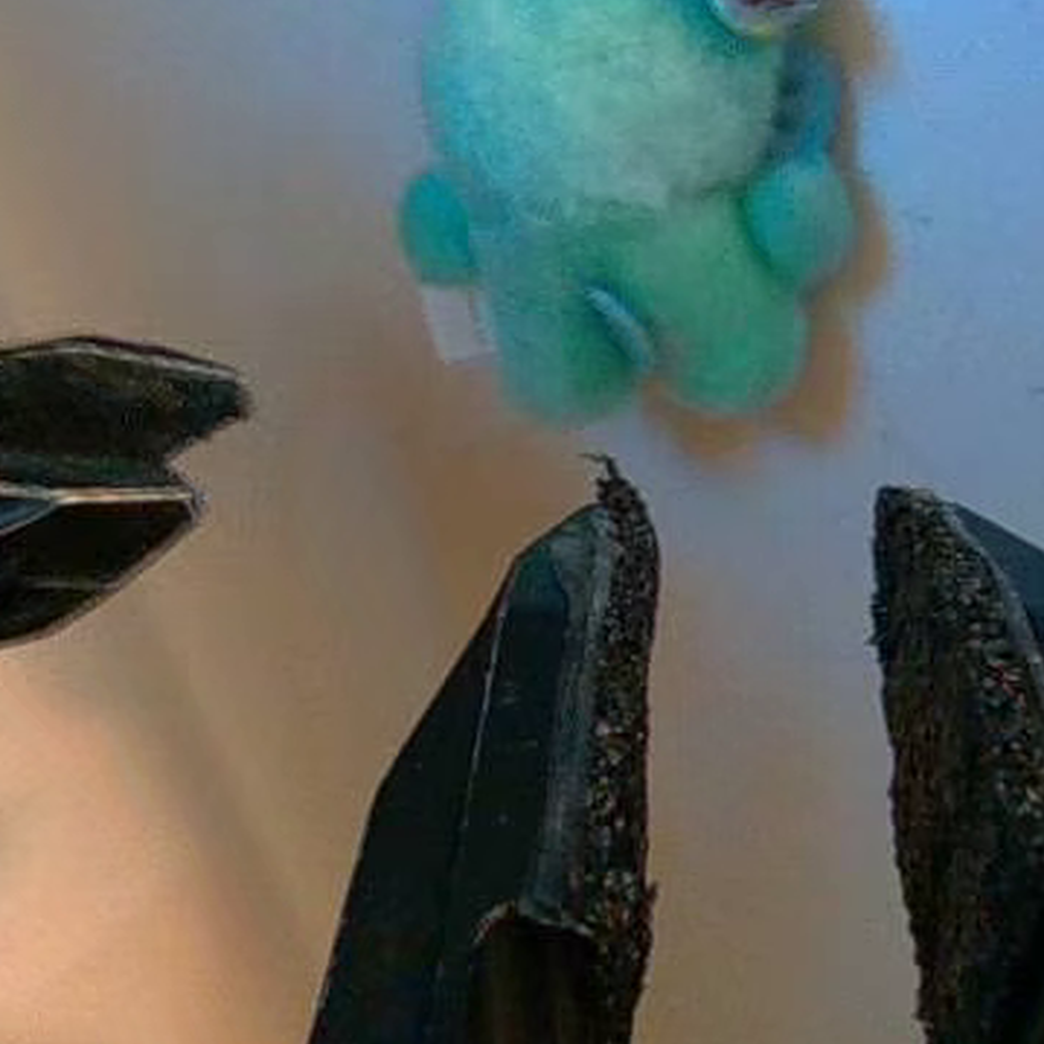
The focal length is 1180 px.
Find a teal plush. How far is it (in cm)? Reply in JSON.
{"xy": [638, 196], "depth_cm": 18.7}
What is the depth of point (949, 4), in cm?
17.2
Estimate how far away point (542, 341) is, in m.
0.211
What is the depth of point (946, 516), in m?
0.101
